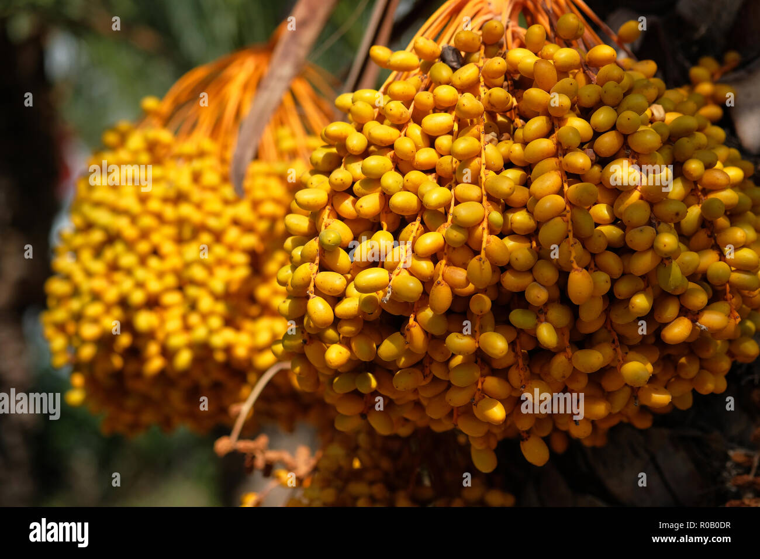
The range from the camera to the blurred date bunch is 39.4 in.
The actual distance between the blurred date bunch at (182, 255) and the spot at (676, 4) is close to 21.2 in.
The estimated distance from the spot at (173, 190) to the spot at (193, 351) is 6.6 in.
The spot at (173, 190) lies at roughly 39.7 in from the camera.
